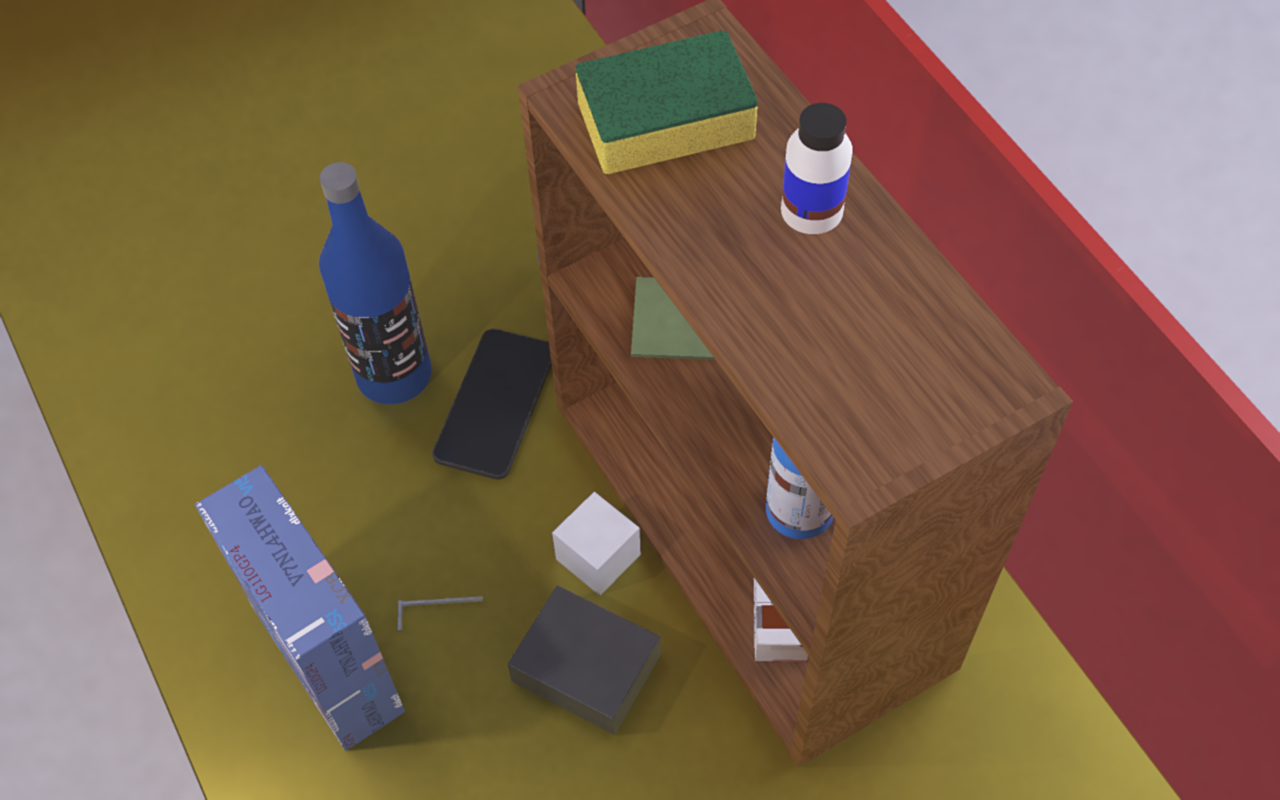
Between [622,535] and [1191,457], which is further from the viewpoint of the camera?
[1191,457]

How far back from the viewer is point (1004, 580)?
1418 millimetres

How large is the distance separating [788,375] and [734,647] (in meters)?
0.440

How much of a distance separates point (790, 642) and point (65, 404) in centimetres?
75.0

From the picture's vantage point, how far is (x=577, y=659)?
1341 millimetres

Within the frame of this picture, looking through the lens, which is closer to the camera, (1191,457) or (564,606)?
(564,606)

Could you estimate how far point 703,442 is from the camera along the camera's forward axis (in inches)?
48.44

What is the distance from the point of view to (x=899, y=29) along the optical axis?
1.637m

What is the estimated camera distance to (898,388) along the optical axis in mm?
996

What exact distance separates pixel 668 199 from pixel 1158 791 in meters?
0.670

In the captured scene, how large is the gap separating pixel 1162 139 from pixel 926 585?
177.5 cm

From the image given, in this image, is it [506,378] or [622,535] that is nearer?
[622,535]

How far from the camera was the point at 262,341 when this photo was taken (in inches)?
61.76

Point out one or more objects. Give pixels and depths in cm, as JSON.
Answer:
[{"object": "box", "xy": [585, 659], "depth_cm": 134.1}, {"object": "hex key", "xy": [429, 603], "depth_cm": 141.2}]

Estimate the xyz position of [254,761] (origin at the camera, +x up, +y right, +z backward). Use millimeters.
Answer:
(-311, -332, -1342)

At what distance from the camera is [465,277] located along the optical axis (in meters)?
1.606

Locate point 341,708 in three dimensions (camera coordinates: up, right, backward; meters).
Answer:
(-0.253, -0.244, -1.277)

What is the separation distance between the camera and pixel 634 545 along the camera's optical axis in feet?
4.623
